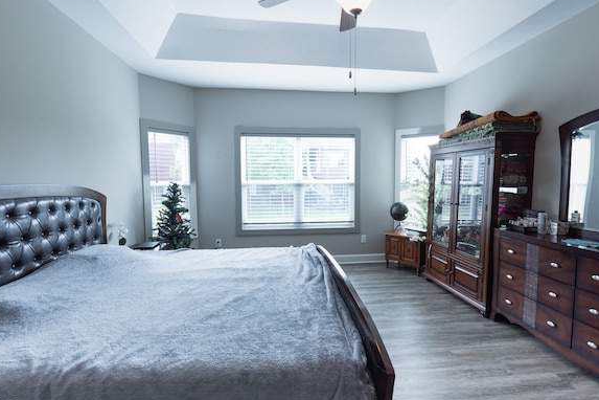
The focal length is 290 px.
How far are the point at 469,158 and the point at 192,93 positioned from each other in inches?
145

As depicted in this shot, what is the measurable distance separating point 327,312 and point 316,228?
3108 mm

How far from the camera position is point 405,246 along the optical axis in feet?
13.3

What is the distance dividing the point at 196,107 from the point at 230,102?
0.49 m

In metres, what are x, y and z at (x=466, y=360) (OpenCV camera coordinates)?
(1.25, 1.20, 2.07)

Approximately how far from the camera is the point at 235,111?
4244 millimetres

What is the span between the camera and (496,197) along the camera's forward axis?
265 cm

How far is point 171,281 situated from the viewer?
1.84 m

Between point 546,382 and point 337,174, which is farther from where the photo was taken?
point 337,174

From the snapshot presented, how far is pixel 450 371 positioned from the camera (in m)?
1.96

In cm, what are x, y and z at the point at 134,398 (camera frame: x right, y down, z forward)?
(-53, 64, 93)

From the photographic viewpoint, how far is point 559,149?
8.07 ft

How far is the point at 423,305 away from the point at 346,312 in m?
2.05

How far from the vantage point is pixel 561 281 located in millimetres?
1998

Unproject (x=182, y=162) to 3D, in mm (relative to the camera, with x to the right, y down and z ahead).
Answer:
(-1636, -517, 4117)

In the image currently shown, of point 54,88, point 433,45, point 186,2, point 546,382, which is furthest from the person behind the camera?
point 433,45

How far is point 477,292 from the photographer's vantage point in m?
2.83

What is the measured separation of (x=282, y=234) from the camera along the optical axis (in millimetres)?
4393

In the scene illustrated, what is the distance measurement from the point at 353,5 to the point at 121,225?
288 cm

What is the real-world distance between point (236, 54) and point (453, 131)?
2578 millimetres

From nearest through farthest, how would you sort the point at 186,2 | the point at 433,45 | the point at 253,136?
the point at 186,2, the point at 433,45, the point at 253,136

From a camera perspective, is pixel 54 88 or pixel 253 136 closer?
pixel 54 88

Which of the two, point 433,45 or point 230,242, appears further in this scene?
point 230,242
